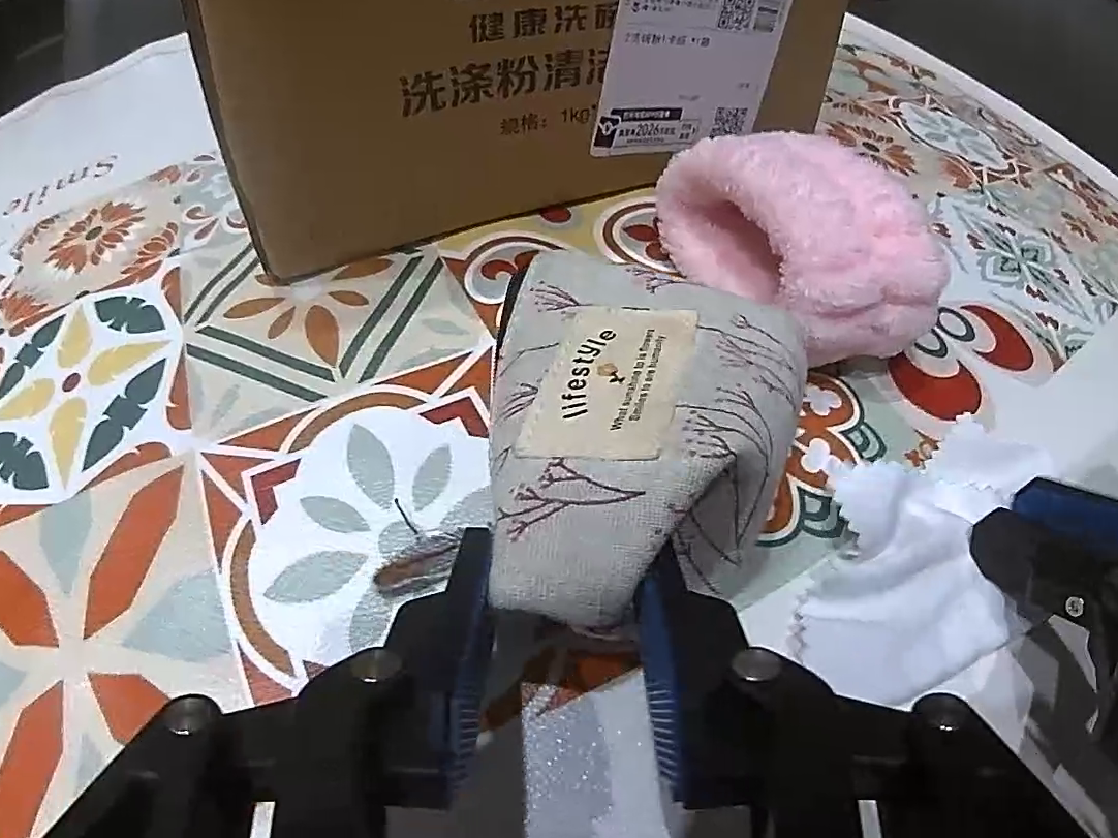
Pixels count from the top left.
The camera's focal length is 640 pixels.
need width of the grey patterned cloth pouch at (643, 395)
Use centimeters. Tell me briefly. About 5.5 cm across.
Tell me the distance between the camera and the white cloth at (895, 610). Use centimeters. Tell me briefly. Approximately 12.6 cm.
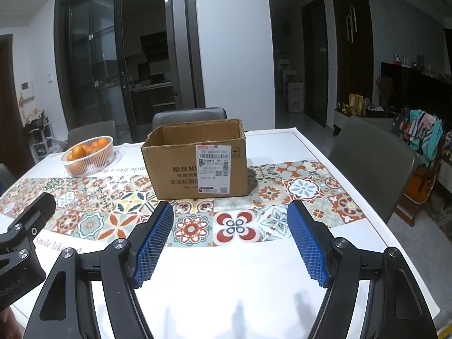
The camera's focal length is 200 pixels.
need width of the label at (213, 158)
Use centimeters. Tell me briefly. About 7.3 cm across.
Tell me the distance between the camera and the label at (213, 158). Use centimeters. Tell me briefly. Approximately 41.8 cm.
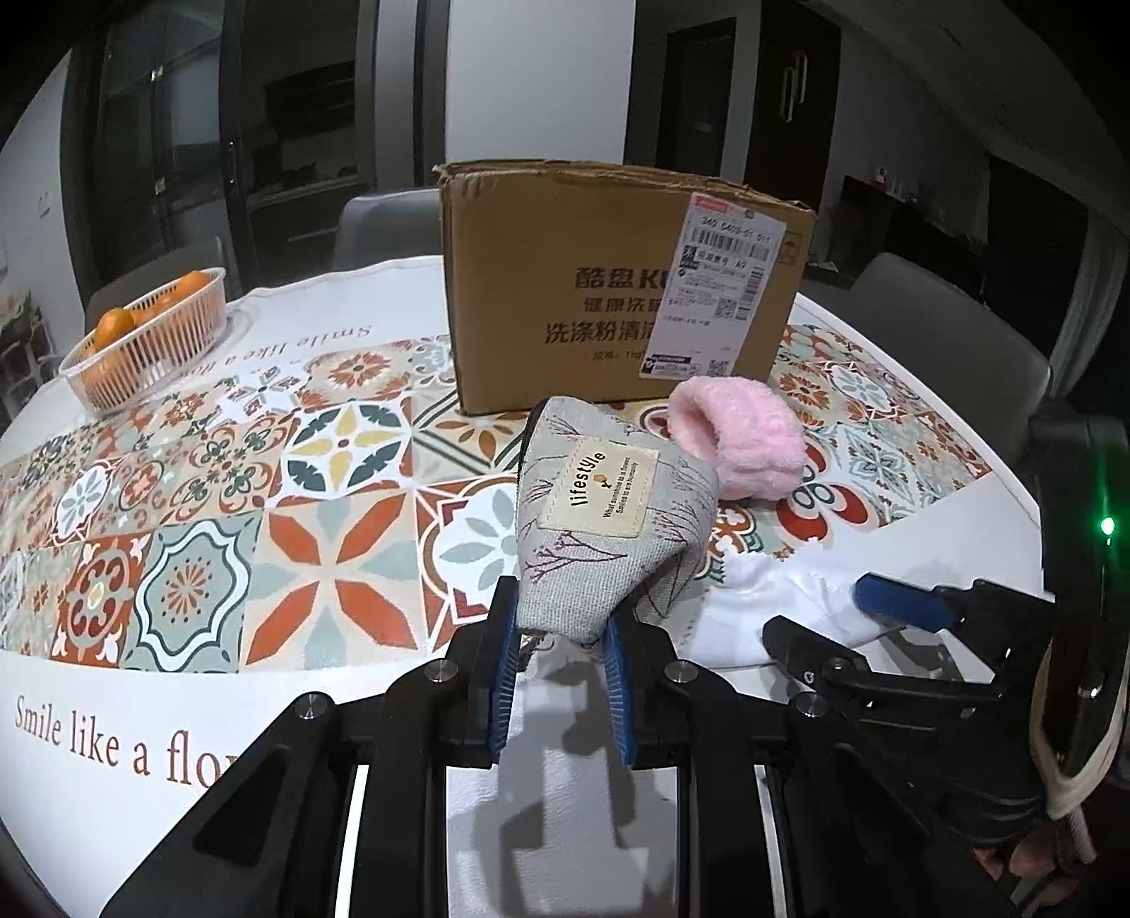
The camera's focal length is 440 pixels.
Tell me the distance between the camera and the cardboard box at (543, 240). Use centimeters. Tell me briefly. Approximately 19.7 cm.
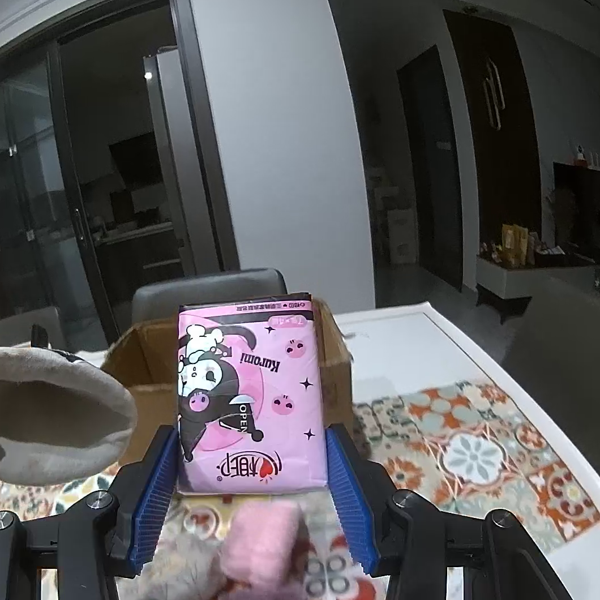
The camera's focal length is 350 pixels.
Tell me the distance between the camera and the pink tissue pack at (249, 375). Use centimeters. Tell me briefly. Approximately 11.9 cm.
